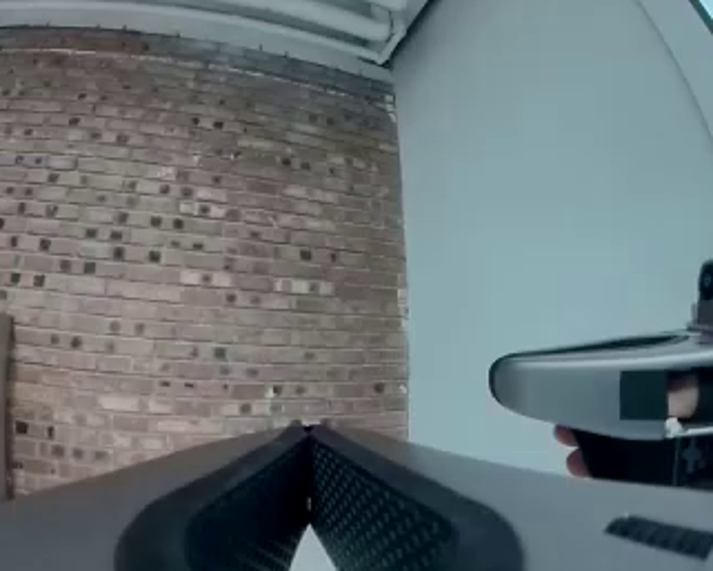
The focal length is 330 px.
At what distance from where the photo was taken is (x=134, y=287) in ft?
2.906

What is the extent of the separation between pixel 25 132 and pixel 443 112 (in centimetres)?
157.3

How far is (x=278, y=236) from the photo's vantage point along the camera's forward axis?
3.715 feet

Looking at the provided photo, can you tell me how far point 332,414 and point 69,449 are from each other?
0.845 metres

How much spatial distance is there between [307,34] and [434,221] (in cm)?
92.3

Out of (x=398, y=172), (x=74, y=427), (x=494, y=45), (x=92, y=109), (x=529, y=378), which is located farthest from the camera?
(x=398, y=172)

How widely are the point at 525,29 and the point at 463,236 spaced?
2.484 feet

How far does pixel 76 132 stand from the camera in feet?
2.769

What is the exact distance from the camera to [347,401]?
115.1cm

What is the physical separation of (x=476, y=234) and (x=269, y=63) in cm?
110.0

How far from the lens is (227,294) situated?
3.346ft

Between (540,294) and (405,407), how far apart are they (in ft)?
2.135

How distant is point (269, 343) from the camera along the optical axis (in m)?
1.059

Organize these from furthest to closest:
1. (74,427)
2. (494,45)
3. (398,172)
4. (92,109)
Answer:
(398,172), (494,45), (92,109), (74,427)

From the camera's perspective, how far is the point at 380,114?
4.771ft

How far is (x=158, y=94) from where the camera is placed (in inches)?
39.30

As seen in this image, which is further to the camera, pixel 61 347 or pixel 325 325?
pixel 325 325

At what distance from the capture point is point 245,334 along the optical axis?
102.7cm

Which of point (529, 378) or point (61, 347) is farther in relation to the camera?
point (61, 347)

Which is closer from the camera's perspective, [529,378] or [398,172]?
[529,378]

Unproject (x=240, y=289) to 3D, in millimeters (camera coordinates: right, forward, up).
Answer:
(-373, 1042, -16)

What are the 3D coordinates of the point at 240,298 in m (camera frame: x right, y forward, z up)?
(-0.372, 1.038, -0.045)

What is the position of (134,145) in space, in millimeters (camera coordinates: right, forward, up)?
(-751, 938, 483)
